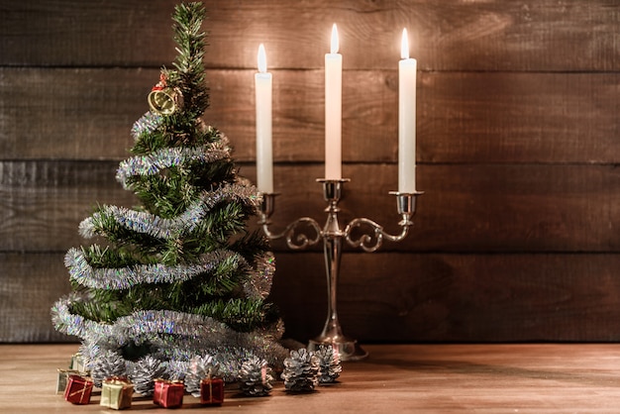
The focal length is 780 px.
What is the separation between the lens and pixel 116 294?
3.20 ft

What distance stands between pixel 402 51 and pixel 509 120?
0.84ft

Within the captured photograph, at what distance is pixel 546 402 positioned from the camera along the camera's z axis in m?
0.85

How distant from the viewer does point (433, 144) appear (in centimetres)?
122

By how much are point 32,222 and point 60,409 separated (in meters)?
0.46

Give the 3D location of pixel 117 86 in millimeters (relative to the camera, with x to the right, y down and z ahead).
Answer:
(-301, -188, 1216)

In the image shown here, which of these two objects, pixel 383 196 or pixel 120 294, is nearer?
pixel 120 294

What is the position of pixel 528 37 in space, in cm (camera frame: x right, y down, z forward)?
(34, -27, 122)

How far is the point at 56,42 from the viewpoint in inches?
47.8

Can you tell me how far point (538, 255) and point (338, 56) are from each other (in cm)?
46

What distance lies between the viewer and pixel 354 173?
4.02ft

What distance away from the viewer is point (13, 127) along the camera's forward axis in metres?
1.21

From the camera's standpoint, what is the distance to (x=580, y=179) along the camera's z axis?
1.23 meters

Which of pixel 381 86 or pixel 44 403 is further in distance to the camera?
pixel 381 86

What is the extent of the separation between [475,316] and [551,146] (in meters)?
0.29

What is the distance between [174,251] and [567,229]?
635 millimetres

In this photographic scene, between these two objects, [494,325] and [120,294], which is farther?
[494,325]

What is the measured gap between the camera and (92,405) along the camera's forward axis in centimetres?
86

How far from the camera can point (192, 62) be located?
1.00 m

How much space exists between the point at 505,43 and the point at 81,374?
80cm

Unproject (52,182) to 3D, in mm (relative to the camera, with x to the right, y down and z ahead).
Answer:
(-402, -38, 1218)
